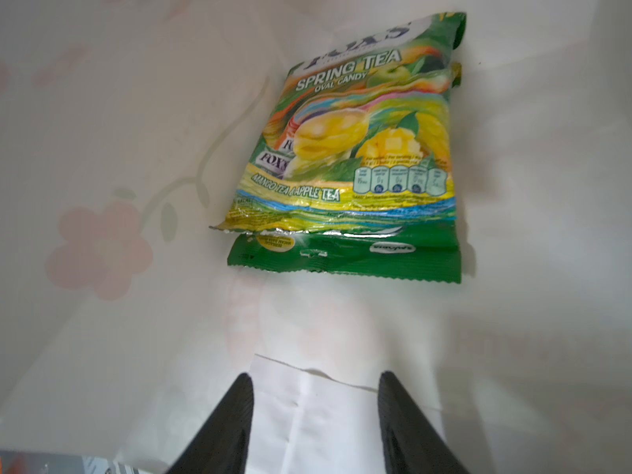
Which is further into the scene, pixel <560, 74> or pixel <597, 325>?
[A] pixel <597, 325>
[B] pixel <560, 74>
B
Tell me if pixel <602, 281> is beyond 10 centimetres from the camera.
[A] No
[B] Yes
B
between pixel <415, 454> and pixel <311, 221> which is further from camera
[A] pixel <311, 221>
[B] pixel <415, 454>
A
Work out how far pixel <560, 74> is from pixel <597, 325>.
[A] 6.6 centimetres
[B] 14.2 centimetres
B
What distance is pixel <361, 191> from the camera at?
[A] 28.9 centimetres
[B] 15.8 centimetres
B
